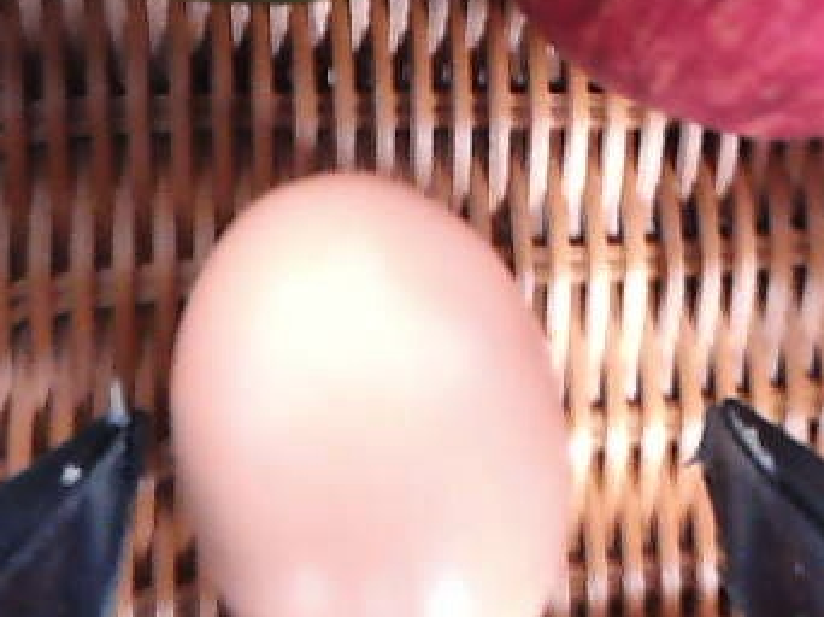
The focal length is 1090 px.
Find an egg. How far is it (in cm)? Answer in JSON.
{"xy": [369, 418], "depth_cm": 10.9}
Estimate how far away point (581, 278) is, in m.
0.153
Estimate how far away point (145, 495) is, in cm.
14.5
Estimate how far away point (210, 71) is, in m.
0.146
